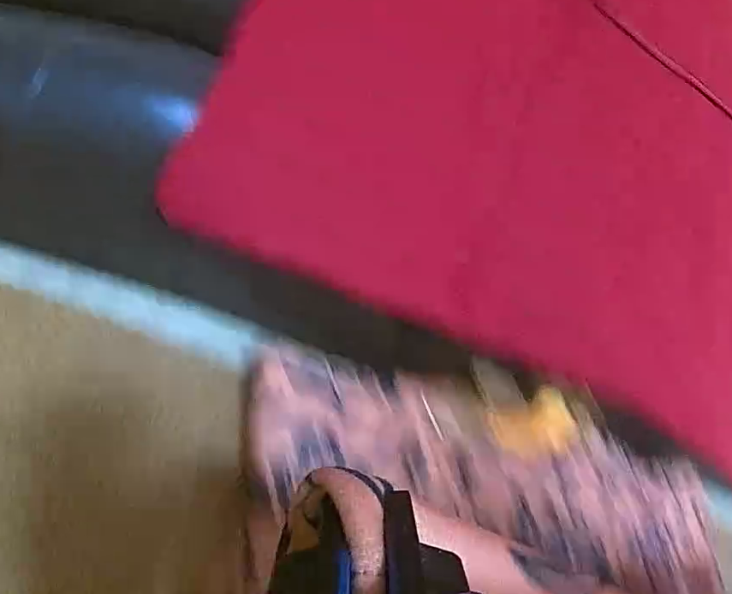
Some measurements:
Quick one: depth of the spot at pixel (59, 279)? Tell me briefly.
Depth: 35.8 centimeters.
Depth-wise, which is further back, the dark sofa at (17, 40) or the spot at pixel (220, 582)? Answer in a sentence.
The dark sofa at (17, 40) is further.
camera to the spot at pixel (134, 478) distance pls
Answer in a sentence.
It's 27.0 centimeters away.
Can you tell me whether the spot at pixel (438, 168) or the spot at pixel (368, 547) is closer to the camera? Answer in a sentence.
I'd say the spot at pixel (368, 547).
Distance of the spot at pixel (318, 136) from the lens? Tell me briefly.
Around 39.1 centimeters.
